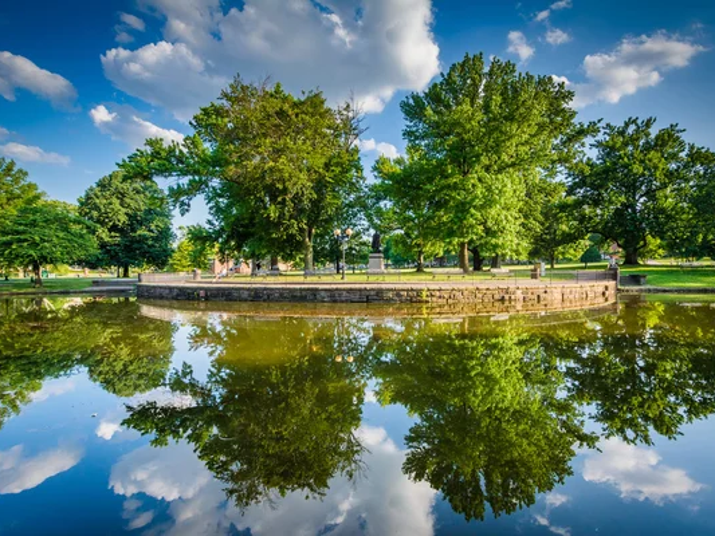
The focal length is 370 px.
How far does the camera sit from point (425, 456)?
192 inches

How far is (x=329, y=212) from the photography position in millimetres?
33248

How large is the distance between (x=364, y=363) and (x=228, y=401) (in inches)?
133

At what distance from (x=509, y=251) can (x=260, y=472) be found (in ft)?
89.7

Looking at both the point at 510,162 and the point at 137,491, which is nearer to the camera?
the point at 137,491

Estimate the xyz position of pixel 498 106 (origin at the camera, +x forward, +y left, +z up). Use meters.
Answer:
(27.94, -10.95, 12.54)

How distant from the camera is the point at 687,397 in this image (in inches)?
250

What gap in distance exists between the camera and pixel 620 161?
35.7 meters

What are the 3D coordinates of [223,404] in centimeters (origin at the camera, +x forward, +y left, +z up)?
(668, 239, -244)

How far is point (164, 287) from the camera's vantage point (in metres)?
26.5

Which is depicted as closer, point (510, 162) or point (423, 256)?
point (510, 162)

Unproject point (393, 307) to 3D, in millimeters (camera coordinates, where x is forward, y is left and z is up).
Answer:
(19258, -1936, -2087)

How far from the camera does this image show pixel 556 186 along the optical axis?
35088 mm

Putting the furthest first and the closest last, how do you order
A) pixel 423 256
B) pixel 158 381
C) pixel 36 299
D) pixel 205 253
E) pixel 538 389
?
1. pixel 423 256
2. pixel 205 253
3. pixel 36 299
4. pixel 158 381
5. pixel 538 389

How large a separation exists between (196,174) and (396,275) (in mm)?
19360

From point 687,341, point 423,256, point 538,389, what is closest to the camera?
point 538,389

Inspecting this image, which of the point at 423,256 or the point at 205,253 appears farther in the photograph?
the point at 423,256

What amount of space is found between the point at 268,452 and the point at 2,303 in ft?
96.5

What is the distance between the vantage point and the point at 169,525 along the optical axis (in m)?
3.87

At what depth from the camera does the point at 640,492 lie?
4.05 meters

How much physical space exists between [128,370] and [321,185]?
26.3 meters

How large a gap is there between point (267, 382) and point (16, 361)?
7671 millimetres

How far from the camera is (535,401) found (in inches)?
254
